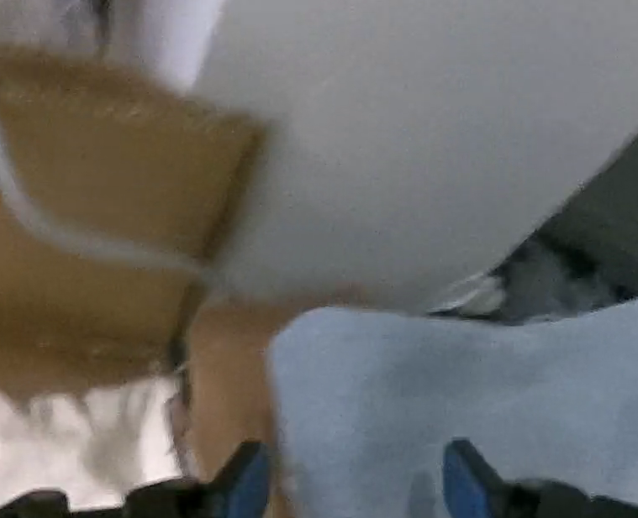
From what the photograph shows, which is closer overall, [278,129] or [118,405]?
[278,129]

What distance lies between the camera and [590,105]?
0.280 metres

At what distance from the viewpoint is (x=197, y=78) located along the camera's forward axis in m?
0.231

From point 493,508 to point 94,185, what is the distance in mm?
198

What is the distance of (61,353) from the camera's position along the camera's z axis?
0.342 metres

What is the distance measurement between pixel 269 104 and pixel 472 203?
0.469 feet

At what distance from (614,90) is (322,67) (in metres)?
0.144

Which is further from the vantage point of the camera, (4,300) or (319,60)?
(4,300)

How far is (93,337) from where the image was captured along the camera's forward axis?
1.172 ft

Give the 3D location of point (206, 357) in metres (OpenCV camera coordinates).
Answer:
(-0.049, 0.042, 0.263)

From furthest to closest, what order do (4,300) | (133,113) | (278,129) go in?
(4,300)
(278,129)
(133,113)

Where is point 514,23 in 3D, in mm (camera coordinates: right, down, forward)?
(77, -97, 232)

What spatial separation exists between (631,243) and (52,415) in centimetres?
56.4

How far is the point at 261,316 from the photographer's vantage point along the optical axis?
0.270m

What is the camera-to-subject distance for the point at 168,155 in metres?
0.234

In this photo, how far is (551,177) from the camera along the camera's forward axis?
33.0 cm

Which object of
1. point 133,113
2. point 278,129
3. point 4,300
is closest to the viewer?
point 133,113

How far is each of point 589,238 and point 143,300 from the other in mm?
474

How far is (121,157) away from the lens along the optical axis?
0.751 feet

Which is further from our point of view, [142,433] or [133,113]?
[142,433]

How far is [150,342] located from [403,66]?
0.227m

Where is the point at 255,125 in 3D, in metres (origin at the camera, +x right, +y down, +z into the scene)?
(-0.025, -0.051, 0.234)

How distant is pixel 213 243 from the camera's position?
294mm
